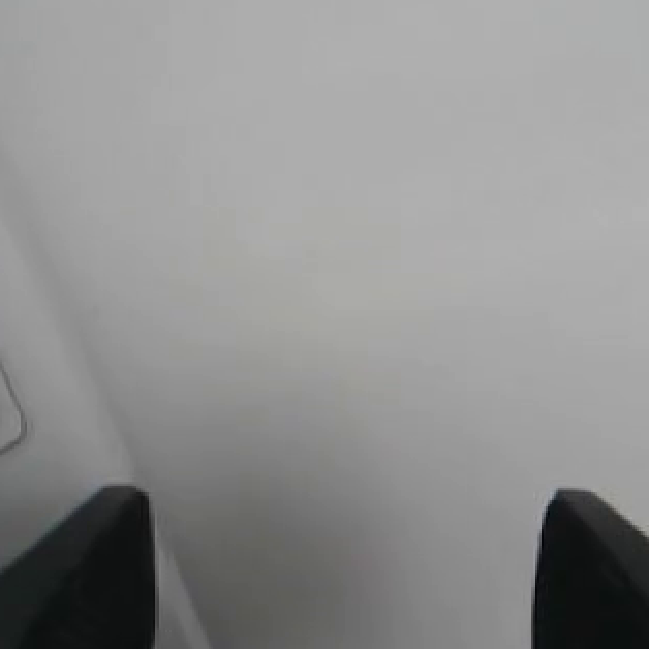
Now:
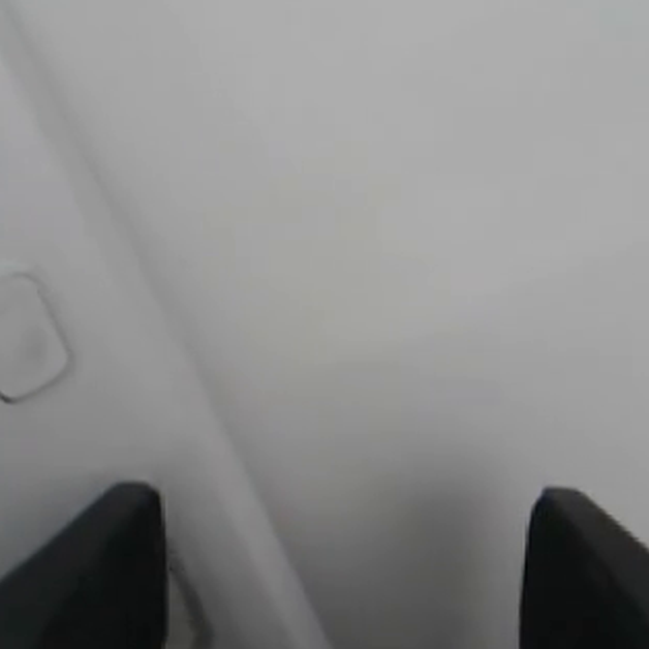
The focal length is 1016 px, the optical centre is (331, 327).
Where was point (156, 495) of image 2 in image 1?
on the gripper
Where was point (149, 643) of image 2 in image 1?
on the gripper
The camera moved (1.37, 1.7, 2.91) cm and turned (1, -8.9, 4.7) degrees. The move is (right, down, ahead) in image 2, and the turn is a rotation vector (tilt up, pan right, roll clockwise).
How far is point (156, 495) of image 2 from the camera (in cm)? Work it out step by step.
In image 1: it moves with the camera, so can't triangulate
Depth ≈ 11.4 cm
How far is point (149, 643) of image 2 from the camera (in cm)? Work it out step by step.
In image 1: it moves with the camera, so can't triangulate
Depth ≈ 11.1 cm
